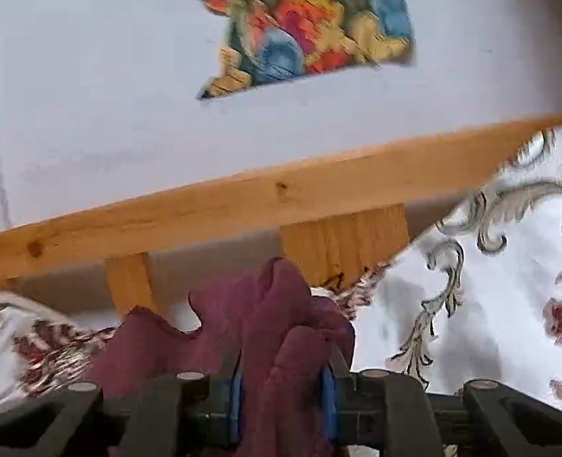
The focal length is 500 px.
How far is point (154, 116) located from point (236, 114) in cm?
9.5

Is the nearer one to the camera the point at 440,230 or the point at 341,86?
the point at 440,230

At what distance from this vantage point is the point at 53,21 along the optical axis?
53.7 cm

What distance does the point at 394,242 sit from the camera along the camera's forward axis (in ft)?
1.486

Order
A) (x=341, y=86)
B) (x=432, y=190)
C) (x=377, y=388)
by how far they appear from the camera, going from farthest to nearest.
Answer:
(x=341, y=86)
(x=432, y=190)
(x=377, y=388)

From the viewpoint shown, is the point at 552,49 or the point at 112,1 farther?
the point at 112,1

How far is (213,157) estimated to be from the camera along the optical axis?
534mm

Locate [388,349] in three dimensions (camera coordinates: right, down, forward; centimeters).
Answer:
(7.0, 7.9, 31.5)

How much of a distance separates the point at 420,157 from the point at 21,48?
501 millimetres

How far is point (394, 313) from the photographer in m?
0.338

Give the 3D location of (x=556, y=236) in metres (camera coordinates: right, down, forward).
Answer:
(0.168, 0.004, 0.271)

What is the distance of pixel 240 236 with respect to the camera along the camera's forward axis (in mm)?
488

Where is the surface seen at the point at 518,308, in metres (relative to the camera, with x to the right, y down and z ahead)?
(0.135, 0.045, 0.258)

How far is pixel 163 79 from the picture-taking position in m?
0.530

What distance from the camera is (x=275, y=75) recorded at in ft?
1.684

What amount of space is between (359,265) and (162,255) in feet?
0.656

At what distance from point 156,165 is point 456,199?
32.2 cm

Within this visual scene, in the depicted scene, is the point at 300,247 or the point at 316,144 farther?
the point at 316,144

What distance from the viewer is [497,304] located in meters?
0.273

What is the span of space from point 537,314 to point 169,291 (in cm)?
37.0

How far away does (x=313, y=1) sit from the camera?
495 millimetres

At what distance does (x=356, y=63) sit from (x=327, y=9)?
0.218 feet

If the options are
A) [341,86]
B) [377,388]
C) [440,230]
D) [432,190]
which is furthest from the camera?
[341,86]
